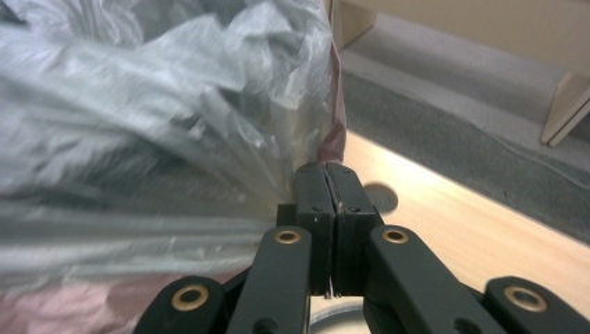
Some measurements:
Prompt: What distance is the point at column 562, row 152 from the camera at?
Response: 1.337 meters

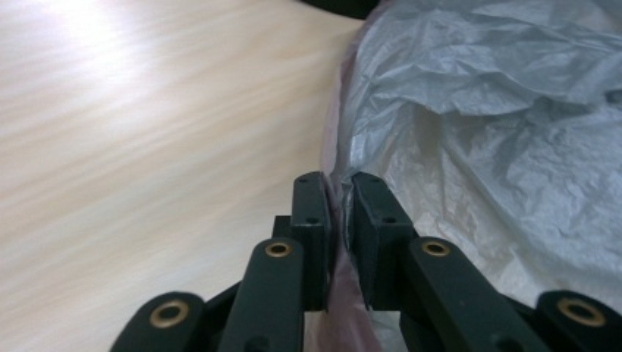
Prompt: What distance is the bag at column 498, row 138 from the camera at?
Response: 0.178 meters

